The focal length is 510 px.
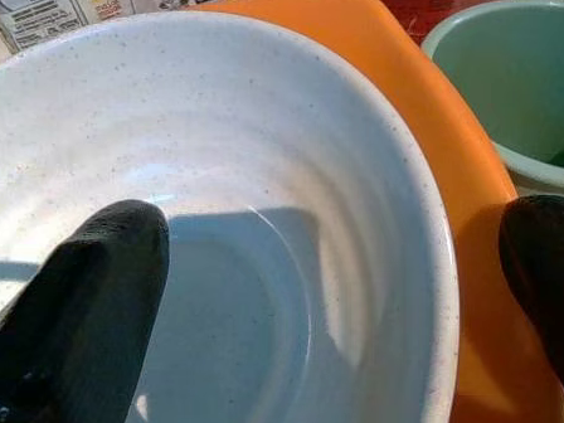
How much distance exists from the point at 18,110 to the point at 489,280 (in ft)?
0.449

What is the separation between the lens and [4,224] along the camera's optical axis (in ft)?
0.520

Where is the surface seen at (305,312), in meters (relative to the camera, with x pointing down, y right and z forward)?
(0.027, 0.006, 0.138)

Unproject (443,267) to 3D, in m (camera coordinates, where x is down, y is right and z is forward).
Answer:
(0.010, 0.028, 0.087)

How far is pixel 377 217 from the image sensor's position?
11.2 cm

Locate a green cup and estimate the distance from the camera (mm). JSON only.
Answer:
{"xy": [562, 96], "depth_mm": 180}

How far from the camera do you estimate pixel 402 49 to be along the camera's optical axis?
0.139 meters

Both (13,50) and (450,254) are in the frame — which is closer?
(450,254)

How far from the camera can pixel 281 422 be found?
128mm

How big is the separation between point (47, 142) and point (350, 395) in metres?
0.116

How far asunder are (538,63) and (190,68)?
121mm

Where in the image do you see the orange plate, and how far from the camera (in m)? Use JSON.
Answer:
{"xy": [475, 209], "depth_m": 0.110}

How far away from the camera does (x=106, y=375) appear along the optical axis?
0.073 meters

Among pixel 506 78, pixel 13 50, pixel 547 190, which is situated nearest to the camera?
pixel 547 190

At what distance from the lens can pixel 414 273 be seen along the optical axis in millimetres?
94

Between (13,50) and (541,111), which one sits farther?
(13,50)

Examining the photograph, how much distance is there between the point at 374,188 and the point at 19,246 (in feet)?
0.372

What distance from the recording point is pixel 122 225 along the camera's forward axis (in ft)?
0.289

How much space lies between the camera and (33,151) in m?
0.158
